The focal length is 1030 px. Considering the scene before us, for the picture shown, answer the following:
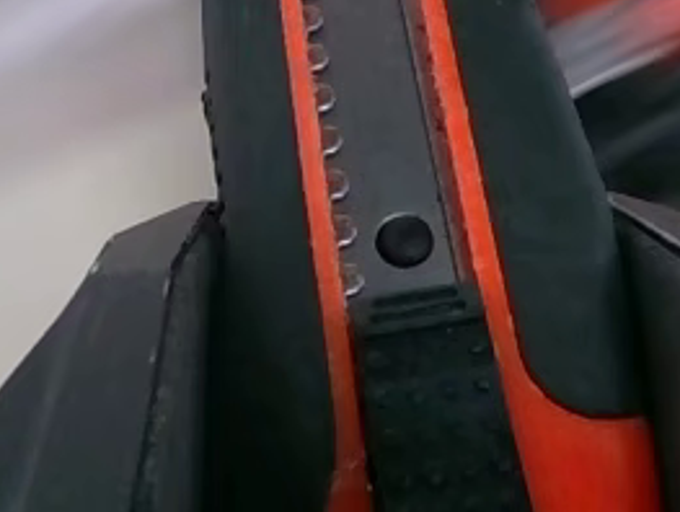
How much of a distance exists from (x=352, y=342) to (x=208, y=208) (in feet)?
0.064

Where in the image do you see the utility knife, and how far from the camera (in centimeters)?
(376,159), 9.4 centimeters

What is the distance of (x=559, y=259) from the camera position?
3.39 inches

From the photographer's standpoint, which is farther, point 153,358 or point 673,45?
point 673,45

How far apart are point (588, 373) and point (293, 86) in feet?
0.129

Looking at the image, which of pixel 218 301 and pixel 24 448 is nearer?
pixel 24 448

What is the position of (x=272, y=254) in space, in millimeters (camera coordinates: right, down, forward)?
(-6, 0, 89)

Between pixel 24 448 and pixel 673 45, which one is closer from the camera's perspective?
pixel 24 448

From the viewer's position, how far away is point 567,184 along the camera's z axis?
0.090 meters

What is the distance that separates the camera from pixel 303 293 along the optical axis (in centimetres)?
8.7

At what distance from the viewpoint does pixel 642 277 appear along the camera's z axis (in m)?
0.084

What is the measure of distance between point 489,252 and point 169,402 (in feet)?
0.106

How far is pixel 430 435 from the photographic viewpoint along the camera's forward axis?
0.079 metres

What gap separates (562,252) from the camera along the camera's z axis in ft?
0.284

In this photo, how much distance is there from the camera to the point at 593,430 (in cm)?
7.9

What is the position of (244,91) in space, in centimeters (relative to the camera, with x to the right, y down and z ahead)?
(-0.9, -1.6, 9.9)

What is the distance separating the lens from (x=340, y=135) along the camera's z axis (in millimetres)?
96
